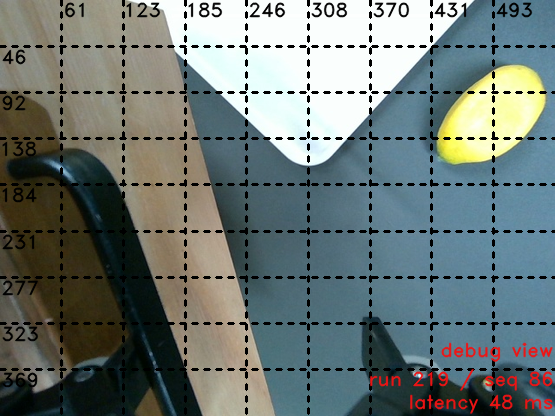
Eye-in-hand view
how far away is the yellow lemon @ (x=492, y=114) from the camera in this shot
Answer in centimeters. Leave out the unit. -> 25.0
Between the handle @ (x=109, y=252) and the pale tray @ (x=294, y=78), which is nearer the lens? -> handle
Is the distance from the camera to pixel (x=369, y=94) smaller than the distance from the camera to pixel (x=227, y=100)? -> Yes.
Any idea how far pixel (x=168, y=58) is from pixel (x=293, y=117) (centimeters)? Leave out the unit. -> 18.3
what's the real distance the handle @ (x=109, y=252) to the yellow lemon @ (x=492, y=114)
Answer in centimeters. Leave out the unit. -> 27.2
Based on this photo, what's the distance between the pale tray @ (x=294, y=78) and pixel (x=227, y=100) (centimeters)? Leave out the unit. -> 8.3
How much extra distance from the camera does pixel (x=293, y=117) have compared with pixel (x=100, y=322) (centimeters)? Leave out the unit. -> 21.2
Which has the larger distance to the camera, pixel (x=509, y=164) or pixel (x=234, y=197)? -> pixel (x=234, y=197)
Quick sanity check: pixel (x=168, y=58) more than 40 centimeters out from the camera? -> No.
